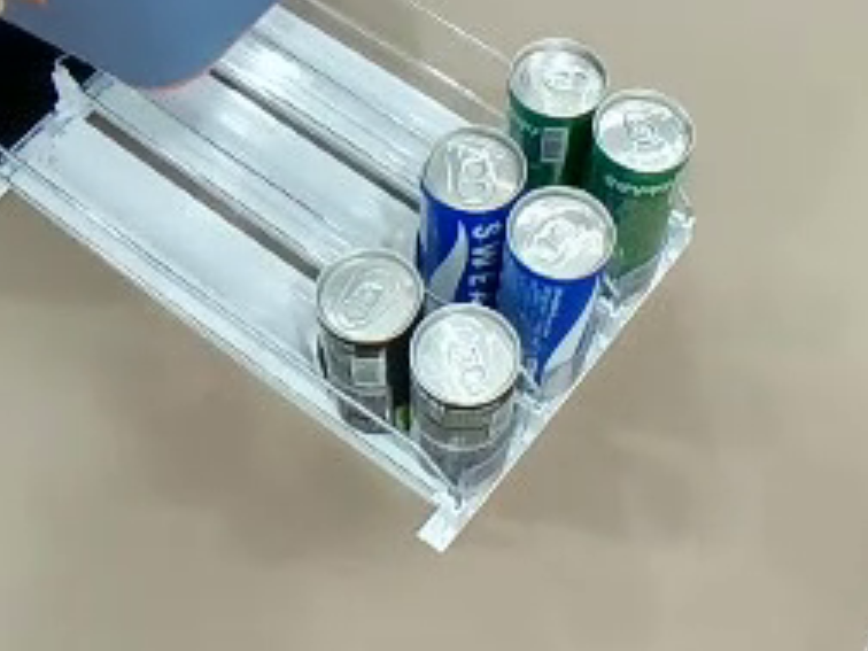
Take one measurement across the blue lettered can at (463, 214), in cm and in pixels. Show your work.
Actual size ≈ 4.1 cm
Endpoints: (423, 212), (505, 218)
Size in pixels = √((505 - 423)² + (218 - 212)²) = 82 px
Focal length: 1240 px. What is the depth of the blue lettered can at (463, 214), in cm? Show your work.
Distance = focal length · actual size / size in pixels = 1240 · 4.1 / 82 = 62.0 cm
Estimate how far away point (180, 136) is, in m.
0.76
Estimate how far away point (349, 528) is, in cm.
66.3
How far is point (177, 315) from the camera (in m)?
0.71
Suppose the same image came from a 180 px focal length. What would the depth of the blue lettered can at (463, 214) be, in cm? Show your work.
Distance = focal length · actual size / size in pixels = 180 · 4.1 / 82 = 9.0 cm
